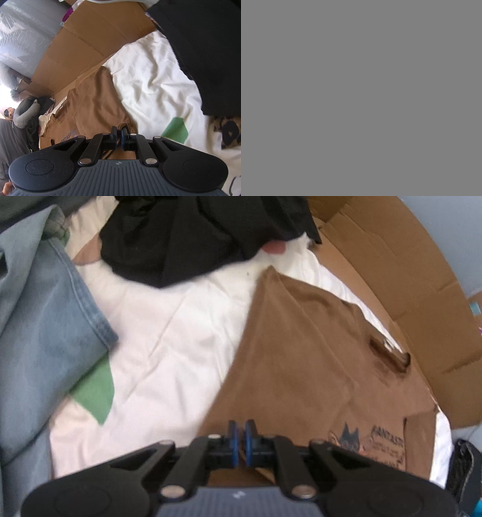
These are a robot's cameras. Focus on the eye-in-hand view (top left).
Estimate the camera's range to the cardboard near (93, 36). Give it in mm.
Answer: The depth is 324 mm.
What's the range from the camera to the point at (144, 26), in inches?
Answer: That's 11.0 in.
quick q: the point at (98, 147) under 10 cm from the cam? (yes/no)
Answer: Yes
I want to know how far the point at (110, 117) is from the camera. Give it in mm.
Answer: Around 257 mm.
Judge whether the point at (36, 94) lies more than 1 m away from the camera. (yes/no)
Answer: No
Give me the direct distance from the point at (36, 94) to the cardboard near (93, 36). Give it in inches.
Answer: 26.8 in or so.
